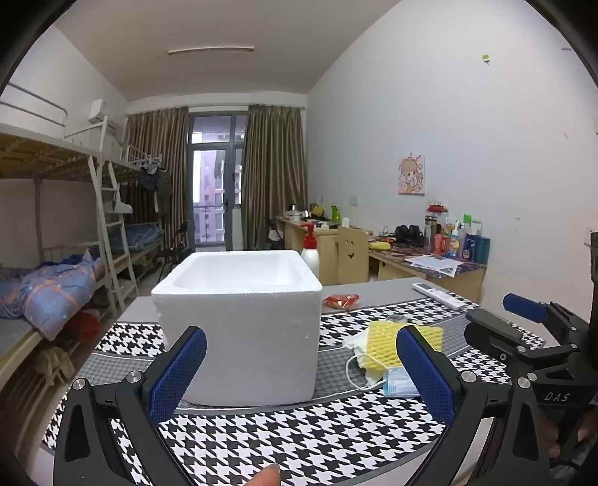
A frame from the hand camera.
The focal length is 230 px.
1. Is the gap between the camera and the surface at [333, 82] smaller than 200 cm? (Y/N)
N.
2. I need the actual distance from the surface at [144, 305] to the surface at [395, 239], not the on-screen one.
Approximately 144 cm.
3. Tell me if the surface at [289, 444] is farther away than the surface at [388, 254]. (Y/N)
N.
4. Distance between the surface at [176, 224] and the surface at [388, 254] please
Approximately 323 cm.
5. Answer this for the image: the surface at [336, 95] closer to the camera than the surface at [144, 305]? (Y/N)
N.
6. Say the depth of the surface at [395, 239].
Approximately 145 cm.
7. Where along the depth axis is the surface at [176, 224], counting from the camera?
Approximately 320 cm.
8. Estimate the real-world distance between the surface at [289, 444] and the surface at [336, 95].
Approximately 320 cm.
